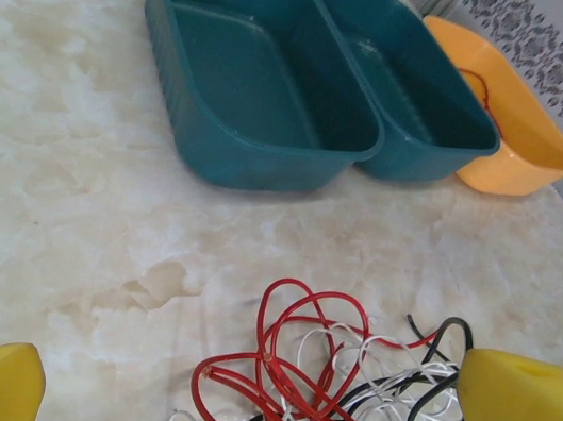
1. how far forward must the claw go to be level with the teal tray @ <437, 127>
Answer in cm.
39.5 cm
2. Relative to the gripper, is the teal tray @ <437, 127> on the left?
No
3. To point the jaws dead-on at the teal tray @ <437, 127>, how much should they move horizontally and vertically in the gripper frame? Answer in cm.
Right: 21.0 cm, then down: 4.4 cm
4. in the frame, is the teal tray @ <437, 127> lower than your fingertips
No
